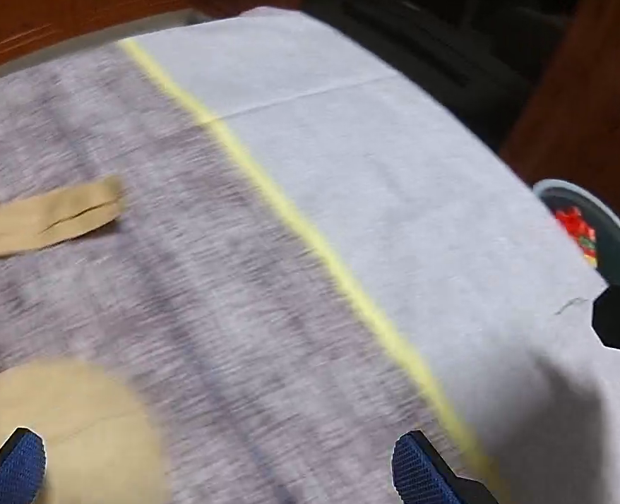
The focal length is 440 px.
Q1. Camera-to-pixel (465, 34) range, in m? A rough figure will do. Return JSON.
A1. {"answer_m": 0.72}

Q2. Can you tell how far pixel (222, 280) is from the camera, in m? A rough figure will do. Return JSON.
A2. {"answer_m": 0.21}

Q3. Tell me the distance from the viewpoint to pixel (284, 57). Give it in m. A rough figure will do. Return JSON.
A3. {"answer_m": 0.36}

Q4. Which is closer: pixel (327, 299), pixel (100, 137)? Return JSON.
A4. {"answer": "pixel (327, 299)"}

